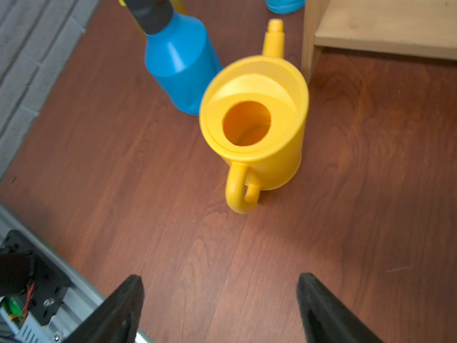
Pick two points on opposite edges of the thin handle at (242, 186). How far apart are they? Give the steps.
Real span ≈ 4.4 cm
Opposite edges: (237, 212), (247, 165)
Span in the image = √((247 − 237)² + (212 − 165)²) = 48 px
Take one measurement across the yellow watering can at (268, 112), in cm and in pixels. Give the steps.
Real span ≈ 9.9 cm
Opposite edges: (203, 136), (308, 98)
Span in the image = √((308 − 203)² + (136 − 98)²) = 112 px
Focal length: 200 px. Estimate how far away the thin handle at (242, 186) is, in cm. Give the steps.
Depth = focal length × real span / span in the image = 200 × 4.4 / 48 = 18.3 cm
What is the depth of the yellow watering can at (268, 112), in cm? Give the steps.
Depth = focal length × real span / span in the image = 200 × 9.9 / 112 = 17.7 cm
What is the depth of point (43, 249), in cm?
36.9
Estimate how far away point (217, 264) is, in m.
0.266
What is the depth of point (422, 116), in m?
0.241
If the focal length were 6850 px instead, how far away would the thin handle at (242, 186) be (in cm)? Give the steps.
Depth = focal length × real span / span in the image = 6850 × 4.4 / 48 = 627.9 cm
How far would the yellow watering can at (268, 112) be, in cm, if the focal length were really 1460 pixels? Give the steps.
Depth = focal length × real span / span in the image = 1460 × 9.9 / 112 = 129.1 cm
